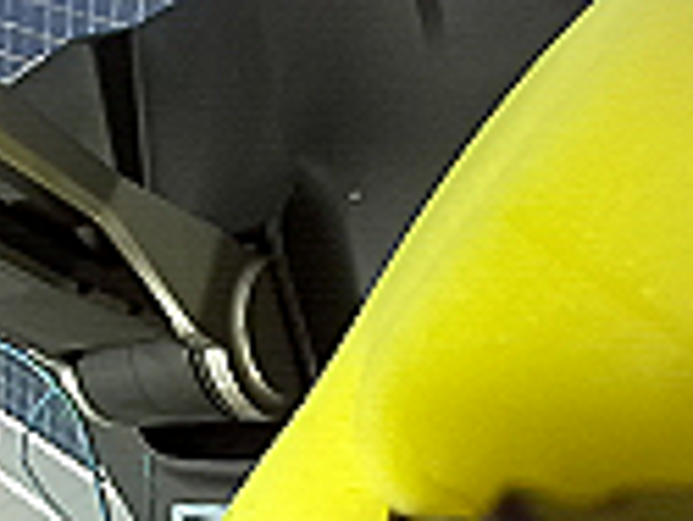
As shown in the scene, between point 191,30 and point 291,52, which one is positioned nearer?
point 291,52

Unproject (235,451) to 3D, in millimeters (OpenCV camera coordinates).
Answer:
(-94, 163, 413)

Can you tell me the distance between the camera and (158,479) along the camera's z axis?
48.5 cm

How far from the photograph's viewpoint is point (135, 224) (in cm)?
28.4

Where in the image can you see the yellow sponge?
(607, 307)

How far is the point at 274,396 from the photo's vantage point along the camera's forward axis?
1.081ft

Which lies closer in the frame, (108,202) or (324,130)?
(108,202)

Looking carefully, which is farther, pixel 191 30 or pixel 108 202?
pixel 191 30

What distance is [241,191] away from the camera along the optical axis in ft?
1.46

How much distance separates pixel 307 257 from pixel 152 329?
0.13 meters

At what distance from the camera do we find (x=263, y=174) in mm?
433

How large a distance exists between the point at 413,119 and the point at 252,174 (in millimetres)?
167

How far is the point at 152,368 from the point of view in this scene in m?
0.34

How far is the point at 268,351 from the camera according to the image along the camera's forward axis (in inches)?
13.12

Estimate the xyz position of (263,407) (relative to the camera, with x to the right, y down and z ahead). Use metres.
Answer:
(-0.055, 0.099, 0.326)

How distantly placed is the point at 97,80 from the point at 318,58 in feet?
0.82

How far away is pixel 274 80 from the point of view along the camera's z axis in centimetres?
38.8

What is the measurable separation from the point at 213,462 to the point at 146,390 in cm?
10.9
